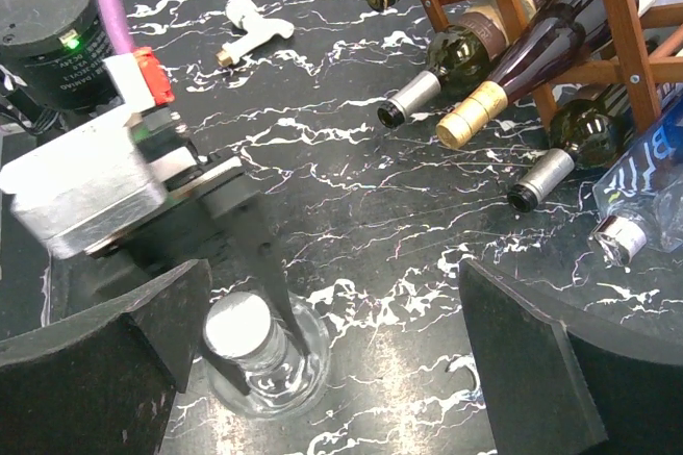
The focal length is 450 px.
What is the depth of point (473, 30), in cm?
46.4
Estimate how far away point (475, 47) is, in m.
0.467
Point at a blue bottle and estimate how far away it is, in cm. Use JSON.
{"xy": [668, 183], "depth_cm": 32.9}
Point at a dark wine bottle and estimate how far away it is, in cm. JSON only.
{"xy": [567, 30], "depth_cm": 40.0}
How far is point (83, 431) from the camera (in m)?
0.077
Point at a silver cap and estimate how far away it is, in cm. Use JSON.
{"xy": [616, 238], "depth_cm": 33.3}
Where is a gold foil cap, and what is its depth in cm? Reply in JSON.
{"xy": [484, 103], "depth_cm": 38.6}
